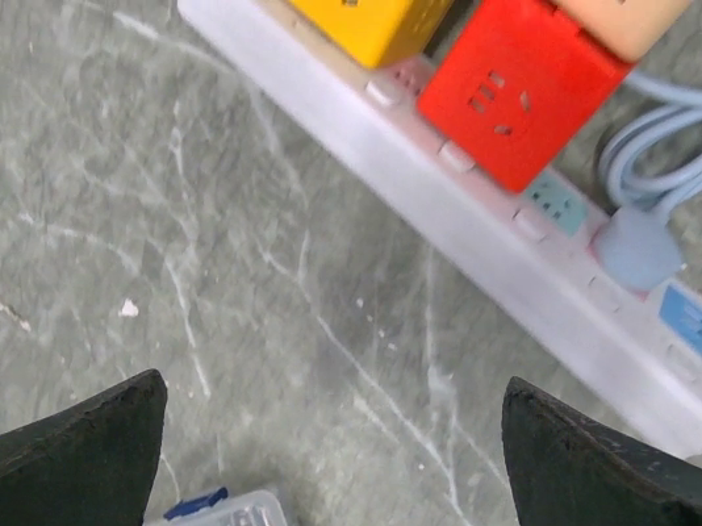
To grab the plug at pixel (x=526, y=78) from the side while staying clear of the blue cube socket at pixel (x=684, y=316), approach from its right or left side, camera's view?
Left
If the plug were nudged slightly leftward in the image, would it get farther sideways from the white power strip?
Yes
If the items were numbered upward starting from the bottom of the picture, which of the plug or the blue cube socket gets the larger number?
The plug
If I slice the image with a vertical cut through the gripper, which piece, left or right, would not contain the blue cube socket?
Left
